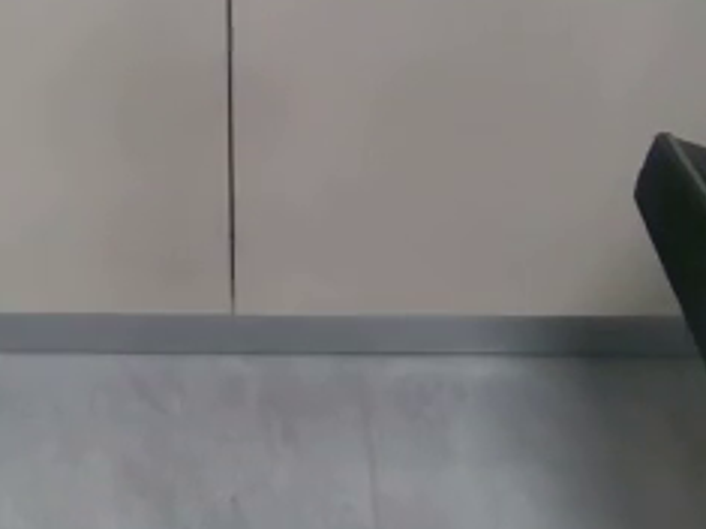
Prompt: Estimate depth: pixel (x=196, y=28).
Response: 0.67 m

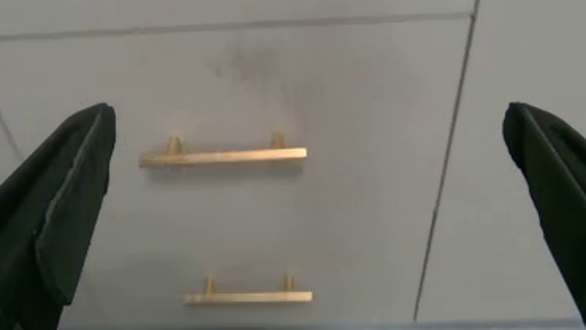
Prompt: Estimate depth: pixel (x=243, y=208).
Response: 0.58 m

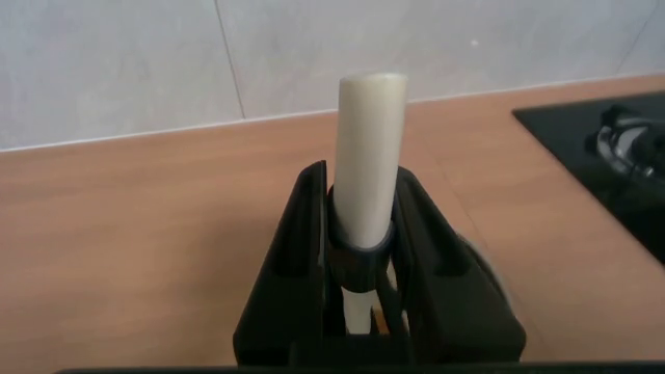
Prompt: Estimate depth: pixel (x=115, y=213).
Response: 0.47 m

